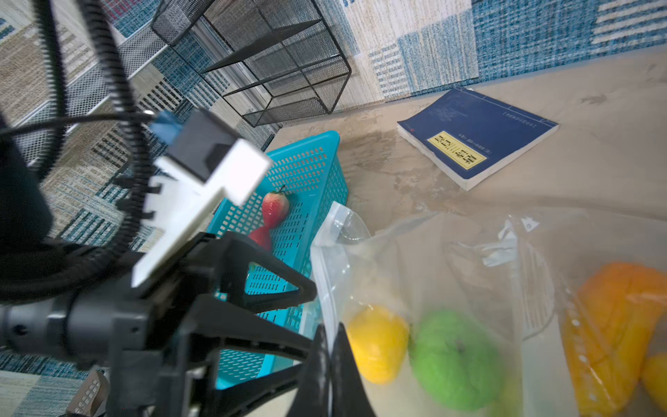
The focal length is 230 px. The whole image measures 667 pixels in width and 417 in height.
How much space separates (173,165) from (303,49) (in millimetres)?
552

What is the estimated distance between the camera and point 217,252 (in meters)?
0.163

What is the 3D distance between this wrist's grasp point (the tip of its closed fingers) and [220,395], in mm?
74

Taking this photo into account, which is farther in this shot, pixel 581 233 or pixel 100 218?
pixel 100 218

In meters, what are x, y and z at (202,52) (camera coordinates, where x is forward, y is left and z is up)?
(0.686, 0.373, 0.418)

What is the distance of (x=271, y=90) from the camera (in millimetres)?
715

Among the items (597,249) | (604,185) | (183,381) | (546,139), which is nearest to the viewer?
(183,381)

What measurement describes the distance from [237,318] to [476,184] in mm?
322

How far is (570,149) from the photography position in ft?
0.909

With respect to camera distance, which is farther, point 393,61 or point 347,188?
point 393,61

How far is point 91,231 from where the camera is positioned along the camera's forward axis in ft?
1.816

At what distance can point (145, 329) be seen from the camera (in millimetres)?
100

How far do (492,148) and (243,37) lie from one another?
642 millimetres

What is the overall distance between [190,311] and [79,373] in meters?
0.774

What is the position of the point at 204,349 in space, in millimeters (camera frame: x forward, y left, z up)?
(102, 55, -59)

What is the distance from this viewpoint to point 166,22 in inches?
19.34

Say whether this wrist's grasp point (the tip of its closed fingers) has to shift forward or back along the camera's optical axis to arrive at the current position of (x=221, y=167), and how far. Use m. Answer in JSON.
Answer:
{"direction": "forward", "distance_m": 0.029}

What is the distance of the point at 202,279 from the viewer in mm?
138

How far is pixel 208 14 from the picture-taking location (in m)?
0.608

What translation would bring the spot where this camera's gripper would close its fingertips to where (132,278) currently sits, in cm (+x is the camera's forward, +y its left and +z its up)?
(2.3, 9.8, 1.6)

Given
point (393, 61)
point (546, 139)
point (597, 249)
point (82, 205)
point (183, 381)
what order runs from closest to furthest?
1. point (183, 381)
2. point (597, 249)
3. point (546, 139)
4. point (393, 61)
5. point (82, 205)

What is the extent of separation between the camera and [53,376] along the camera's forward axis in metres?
0.527

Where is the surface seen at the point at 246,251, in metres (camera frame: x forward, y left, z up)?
(0.190, 0.068, -0.035)

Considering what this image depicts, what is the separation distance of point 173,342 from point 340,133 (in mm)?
535

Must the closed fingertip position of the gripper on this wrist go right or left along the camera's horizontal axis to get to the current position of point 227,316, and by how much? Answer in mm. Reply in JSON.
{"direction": "left", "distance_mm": 47}

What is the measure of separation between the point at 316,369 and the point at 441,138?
1.247ft

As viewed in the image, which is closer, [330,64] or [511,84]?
[511,84]
